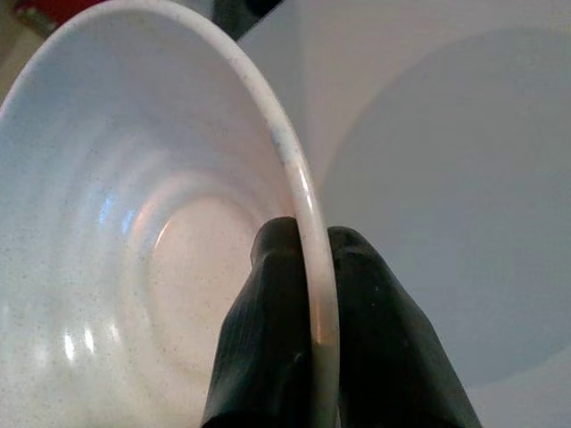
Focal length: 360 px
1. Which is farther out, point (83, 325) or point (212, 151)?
Point (83, 325) is more distant.
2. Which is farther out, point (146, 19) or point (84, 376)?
Point (84, 376) is more distant.
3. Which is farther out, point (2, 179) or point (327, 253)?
Point (2, 179) is more distant.
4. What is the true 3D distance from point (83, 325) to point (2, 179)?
About 2.7 inches.
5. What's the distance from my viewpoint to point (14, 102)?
Roughly 5.2 inches.
